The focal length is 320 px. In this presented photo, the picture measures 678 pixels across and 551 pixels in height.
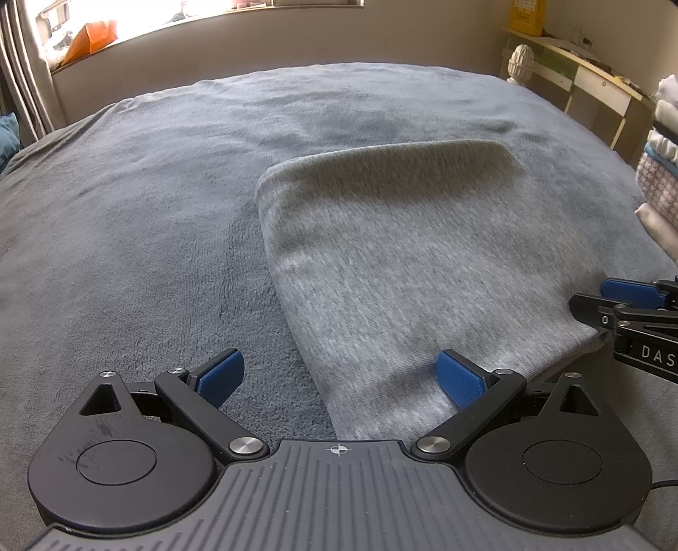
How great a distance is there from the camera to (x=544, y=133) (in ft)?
1.514

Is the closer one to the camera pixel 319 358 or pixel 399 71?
pixel 319 358

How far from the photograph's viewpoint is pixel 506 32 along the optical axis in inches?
41.84

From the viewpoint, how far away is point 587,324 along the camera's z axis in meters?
0.153

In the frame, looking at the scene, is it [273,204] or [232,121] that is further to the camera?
[232,121]

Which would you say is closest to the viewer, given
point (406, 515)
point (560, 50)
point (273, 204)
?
point (406, 515)

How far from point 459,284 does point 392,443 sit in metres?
0.131

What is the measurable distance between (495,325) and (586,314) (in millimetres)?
69

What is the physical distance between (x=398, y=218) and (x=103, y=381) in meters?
0.195

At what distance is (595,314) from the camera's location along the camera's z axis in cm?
14.6

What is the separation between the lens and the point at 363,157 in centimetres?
23.1

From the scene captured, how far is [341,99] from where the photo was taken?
458 mm

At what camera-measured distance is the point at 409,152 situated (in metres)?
0.234

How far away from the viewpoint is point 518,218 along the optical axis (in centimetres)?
21.5

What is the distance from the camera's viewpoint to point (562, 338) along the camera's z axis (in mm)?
145

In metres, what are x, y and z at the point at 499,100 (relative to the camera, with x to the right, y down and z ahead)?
(0.339, -0.383, 0.537)

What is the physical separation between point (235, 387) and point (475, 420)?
95 mm

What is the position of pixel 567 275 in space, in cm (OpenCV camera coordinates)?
(15.9, -0.4, 18.2)

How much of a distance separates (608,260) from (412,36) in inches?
53.36

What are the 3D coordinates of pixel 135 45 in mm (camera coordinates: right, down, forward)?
(-826, -951, 820)

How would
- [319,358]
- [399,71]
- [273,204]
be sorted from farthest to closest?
[399,71] → [273,204] → [319,358]

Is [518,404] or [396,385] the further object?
[396,385]

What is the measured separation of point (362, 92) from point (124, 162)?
0.396 m
